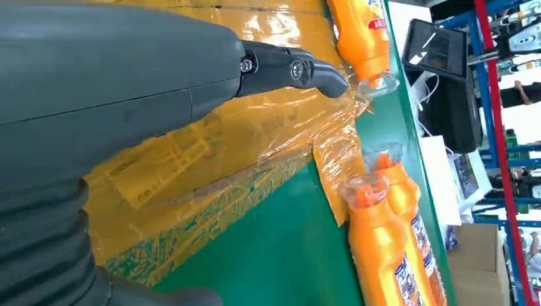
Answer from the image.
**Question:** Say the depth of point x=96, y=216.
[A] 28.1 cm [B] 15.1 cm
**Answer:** [B] 15.1 cm

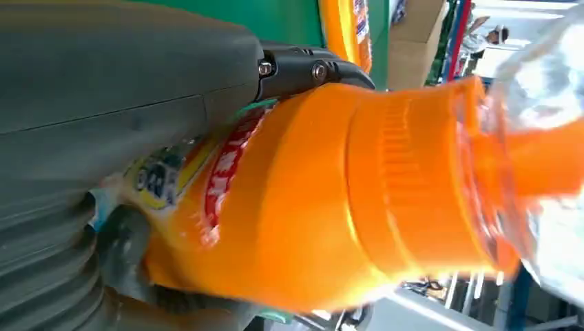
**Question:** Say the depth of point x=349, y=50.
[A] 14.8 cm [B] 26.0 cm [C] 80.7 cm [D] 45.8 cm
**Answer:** [D] 45.8 cm

